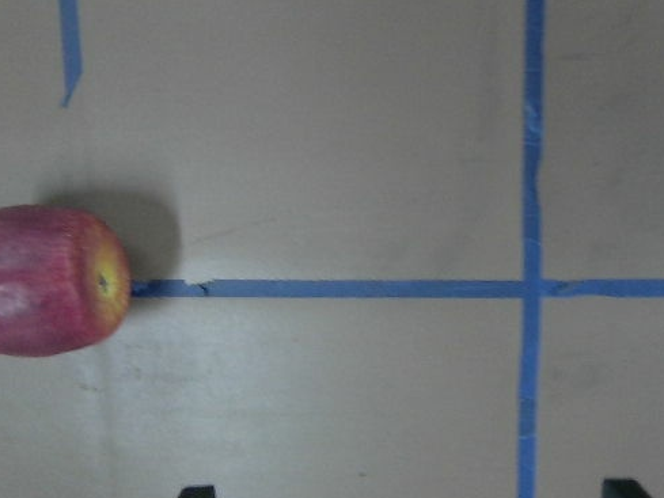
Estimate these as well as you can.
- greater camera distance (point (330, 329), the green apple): Green apple not visible.
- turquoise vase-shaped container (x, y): Can't see any turquoise vase-shaped container.
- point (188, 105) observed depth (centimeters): 34.0
